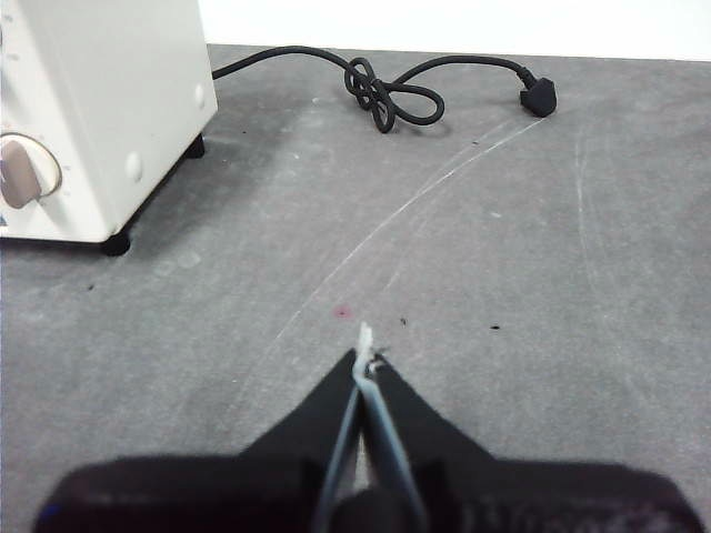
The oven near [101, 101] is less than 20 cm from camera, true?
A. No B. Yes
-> A.
